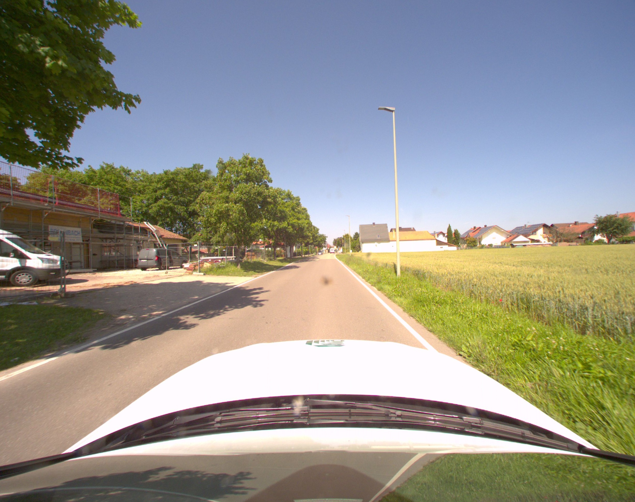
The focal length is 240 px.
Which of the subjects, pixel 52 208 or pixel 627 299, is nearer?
pixel 627 299

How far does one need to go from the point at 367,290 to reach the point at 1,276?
14.6m

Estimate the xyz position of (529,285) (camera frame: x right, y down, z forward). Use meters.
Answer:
(4.65, 0.79, 5.32)

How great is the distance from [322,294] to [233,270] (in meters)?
11.2

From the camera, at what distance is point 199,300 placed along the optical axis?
303 inches

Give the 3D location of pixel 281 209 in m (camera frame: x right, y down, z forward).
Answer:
(-4.82, -4.62, 28.10)

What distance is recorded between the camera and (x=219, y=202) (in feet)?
53.6

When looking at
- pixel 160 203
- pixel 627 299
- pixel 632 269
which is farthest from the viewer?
pixel 160 203

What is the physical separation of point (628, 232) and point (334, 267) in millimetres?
105905

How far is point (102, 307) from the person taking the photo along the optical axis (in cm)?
648

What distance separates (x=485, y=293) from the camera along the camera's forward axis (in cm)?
645

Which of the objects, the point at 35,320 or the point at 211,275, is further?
the point at 211,275

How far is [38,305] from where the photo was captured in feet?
19.7

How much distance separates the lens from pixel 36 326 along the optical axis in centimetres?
474

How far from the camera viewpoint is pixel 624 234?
72932 millimetres

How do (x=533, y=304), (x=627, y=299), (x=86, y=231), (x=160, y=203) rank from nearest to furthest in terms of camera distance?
(x=627, y=299) < (x=533, y=304) < (x=86, y=231) < (x=160, y=203)

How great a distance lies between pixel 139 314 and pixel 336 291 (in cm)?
578

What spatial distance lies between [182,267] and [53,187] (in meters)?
9.03

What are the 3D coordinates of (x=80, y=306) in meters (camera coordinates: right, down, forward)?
(-6.61, 1.53, 6.51)

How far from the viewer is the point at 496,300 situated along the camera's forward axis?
5864 millimetres

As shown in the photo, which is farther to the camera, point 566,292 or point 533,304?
point 533,304

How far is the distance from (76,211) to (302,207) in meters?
31.8

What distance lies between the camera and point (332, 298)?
735cm
